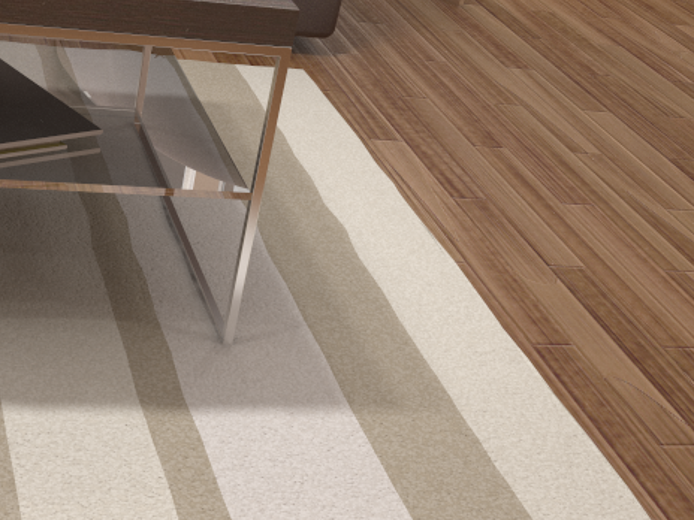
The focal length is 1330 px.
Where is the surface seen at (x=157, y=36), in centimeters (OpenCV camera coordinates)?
(-26, -30, 179)

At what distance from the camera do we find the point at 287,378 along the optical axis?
2.03 m

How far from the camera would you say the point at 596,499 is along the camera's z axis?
1.92m

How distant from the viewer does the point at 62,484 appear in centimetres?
169

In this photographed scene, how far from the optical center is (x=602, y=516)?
1890 mm

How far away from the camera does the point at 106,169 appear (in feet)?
6.35

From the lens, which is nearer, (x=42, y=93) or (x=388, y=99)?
(x=42, y=93)

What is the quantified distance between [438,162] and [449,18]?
3.85ft

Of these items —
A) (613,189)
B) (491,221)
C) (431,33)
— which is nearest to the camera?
(491,221)

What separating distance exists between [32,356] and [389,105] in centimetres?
153

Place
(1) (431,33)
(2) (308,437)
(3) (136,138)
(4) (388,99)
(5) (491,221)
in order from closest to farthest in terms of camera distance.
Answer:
(2) (308,437)
(3) (136,138)
(5) (491,221)
(4) (388,99)
(1) (431,33)

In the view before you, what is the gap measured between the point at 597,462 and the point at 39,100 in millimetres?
1019

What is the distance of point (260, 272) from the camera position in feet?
7.60

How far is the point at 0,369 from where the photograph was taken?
1.88 meters

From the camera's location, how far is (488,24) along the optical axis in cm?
406

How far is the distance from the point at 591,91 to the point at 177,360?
1986mm

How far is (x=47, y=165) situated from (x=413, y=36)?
205 cm

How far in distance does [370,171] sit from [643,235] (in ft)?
1.92

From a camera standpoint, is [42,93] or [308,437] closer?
[308,437]

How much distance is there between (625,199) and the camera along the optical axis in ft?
9.87

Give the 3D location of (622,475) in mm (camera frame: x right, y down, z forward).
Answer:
(405, 319, 2013)

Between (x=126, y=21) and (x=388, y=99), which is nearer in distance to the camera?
(x=126, y=21)

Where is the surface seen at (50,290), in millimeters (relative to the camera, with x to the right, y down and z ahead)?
(-479, 50, 2110)
